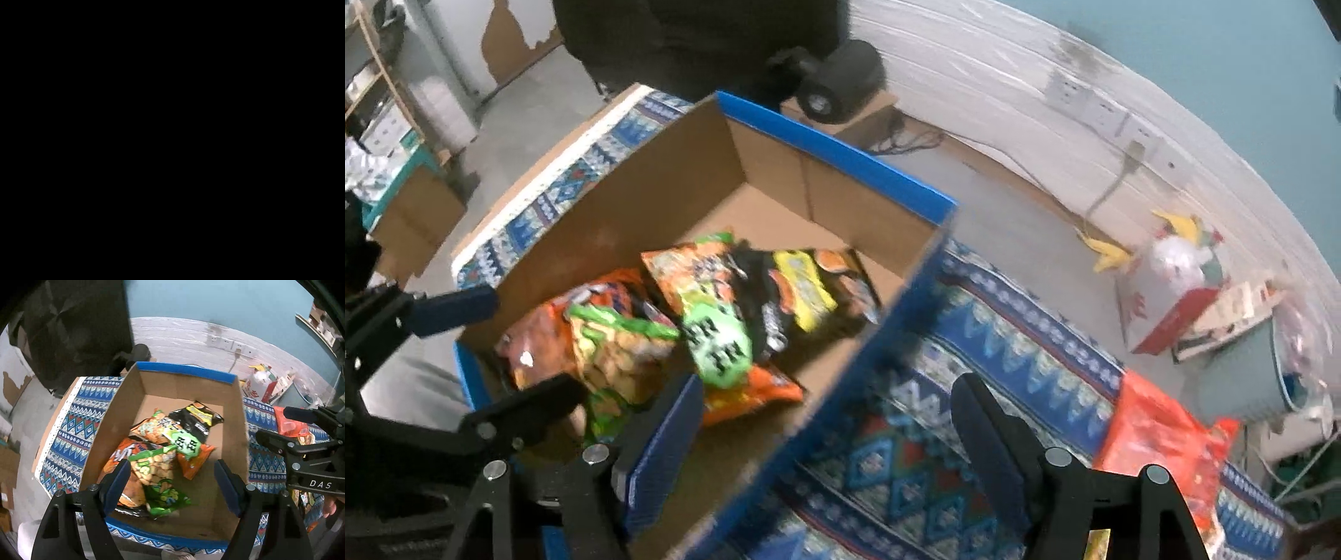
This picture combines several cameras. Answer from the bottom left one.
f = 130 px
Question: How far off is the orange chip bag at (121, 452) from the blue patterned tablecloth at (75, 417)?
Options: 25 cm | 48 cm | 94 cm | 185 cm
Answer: 25 cm

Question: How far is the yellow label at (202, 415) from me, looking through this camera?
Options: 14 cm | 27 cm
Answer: 27 cm

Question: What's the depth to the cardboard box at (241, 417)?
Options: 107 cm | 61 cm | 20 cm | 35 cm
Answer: 20 cm

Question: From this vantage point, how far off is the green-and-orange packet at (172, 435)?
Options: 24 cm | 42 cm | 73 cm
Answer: 24 cm

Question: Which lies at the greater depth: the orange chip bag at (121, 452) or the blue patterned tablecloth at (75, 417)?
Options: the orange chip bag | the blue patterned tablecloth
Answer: the blue patterned tablecloth

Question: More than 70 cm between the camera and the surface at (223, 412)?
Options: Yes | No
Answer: No

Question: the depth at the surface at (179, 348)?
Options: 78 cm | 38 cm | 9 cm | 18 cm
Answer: 78 cm

